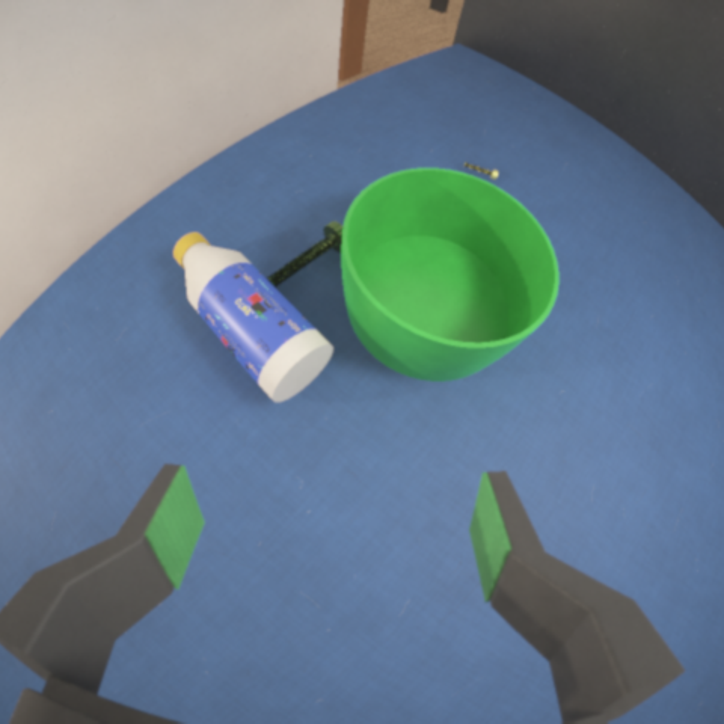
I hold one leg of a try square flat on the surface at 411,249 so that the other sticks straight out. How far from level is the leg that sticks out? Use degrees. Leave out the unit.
90
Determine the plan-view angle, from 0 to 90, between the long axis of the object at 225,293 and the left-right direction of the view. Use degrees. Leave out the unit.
46
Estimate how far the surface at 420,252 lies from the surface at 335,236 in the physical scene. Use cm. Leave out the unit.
7.8
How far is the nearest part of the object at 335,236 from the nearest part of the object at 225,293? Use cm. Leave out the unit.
0.6
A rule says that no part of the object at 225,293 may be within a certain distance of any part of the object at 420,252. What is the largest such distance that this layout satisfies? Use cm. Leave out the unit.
2.5
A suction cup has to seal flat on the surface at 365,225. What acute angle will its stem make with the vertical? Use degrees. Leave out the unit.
85
